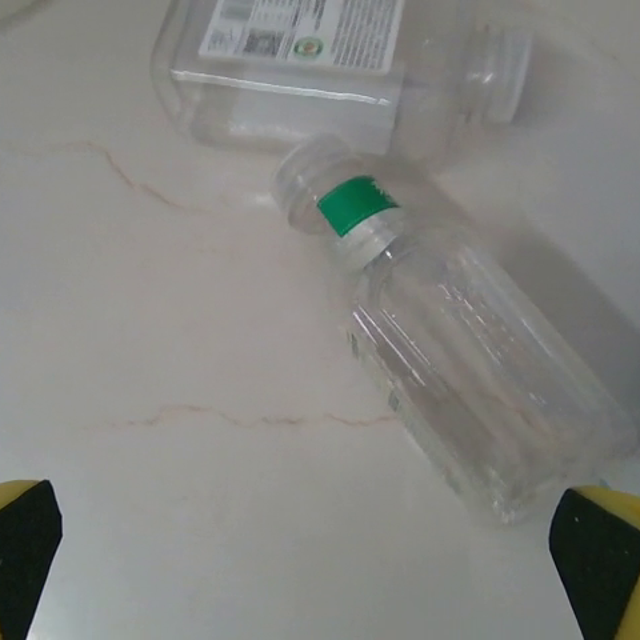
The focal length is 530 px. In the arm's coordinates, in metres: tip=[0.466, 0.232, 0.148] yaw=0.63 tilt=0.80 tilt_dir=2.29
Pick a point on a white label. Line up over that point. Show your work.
White label: at (336, 34)
Where the gripper would land: (331, 501)
Gap right in the image ~ 0.007 m
Gap up in the image ~ 0.191 m
Image right, in the arm's axes = (cos(yaw), sin(yaw)) = (cos(0.63), sin(0.63)) = (0.808, 0.589)
Image up, in the arm's axes = (-sin(yaw), cos(yaw)) = (-0.589, 0.808)
Move = gap right * image right + gap up * image up = 0.007 * (0.808, 0.589) + 0.191 * (-0.589, 0.808) = (-0.107, 0.158) m
Goal = tip + move = (0.466, 0.232) + (-0.107, 0.158) = (0.359, 0.390) m
Distance to move = sqrt((-0.107)**2 + 0.158**2) = 0.191 m
Lined up already (within 0.02 m)? 0.191 >= 0.02, so no
